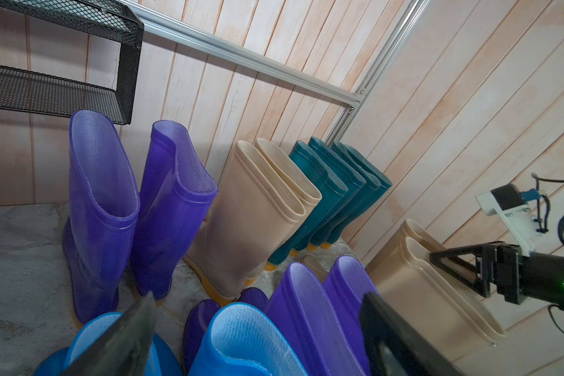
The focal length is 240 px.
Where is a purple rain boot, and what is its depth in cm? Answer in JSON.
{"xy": [179, 188], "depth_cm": 27.0}
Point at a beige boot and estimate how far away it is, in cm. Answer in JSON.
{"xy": [255, 215], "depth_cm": 36.1}
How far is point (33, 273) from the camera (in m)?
0.379
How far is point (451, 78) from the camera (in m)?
0.657
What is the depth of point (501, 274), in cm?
32.2
